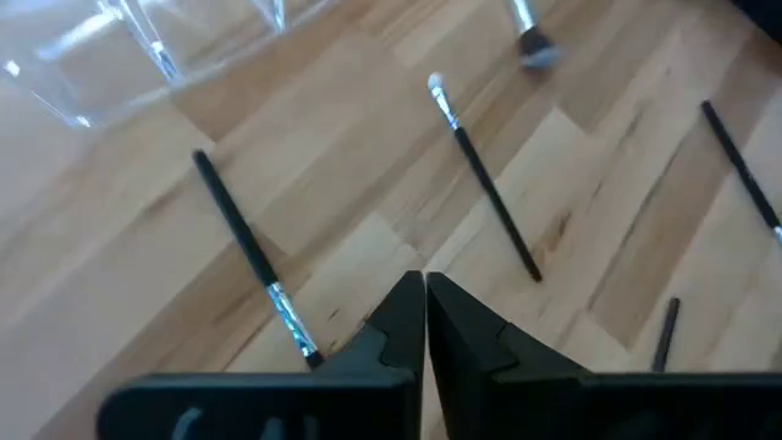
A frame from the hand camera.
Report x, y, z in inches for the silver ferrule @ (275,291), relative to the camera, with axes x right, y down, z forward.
-2.4, 1.4, 8.2
